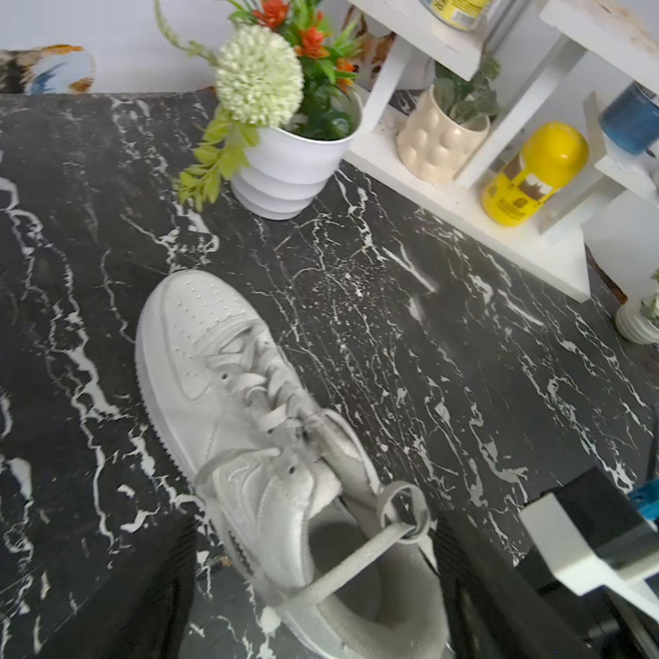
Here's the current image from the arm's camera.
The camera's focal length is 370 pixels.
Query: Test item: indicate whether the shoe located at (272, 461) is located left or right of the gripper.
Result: Left.
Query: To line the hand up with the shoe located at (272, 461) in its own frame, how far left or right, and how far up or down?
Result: 1.0 in left; 2.5 in down.
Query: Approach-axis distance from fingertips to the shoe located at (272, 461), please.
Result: ~3.3 in.
